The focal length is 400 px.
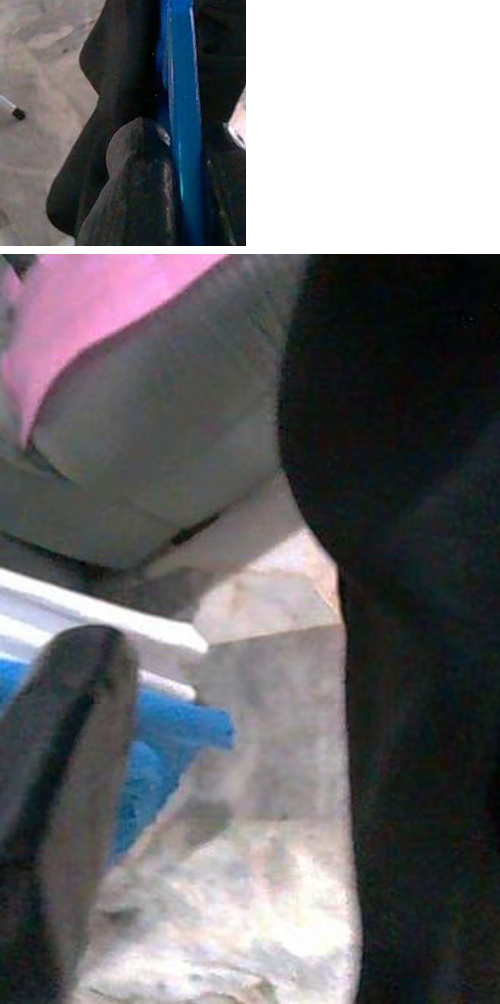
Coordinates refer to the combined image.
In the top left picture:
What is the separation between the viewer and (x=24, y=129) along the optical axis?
107.9 centimetres

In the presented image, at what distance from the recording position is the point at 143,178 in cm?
6.6

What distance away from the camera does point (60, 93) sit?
1173mm

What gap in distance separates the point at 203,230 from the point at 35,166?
38.27 inches

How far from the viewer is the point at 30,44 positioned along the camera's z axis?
1.302 m

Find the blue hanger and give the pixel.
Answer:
(182, 84)

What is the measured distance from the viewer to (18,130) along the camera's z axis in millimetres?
1074

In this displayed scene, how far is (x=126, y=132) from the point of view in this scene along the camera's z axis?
82 millimetres

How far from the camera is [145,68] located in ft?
0.370

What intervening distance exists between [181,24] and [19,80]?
1.156 m

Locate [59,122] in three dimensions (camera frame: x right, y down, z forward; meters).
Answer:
(-0.171, -0.001, 1.103)

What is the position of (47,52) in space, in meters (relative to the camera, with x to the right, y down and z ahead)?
(-0.237, -0.224, 1.286)

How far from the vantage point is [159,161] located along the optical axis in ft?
0.228

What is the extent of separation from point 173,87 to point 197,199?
25 millimetres

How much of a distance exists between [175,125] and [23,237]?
882mm
